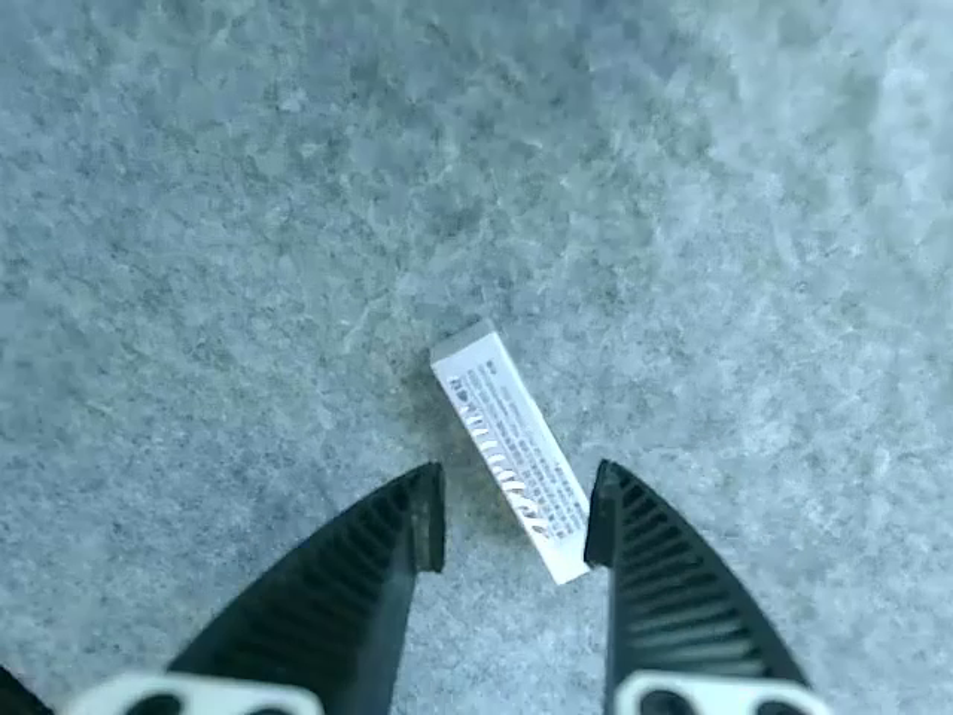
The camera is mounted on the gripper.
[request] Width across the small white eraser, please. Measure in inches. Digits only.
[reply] 0.6
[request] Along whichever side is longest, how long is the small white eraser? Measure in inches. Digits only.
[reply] 2.4
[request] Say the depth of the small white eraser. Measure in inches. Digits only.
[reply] 5.6
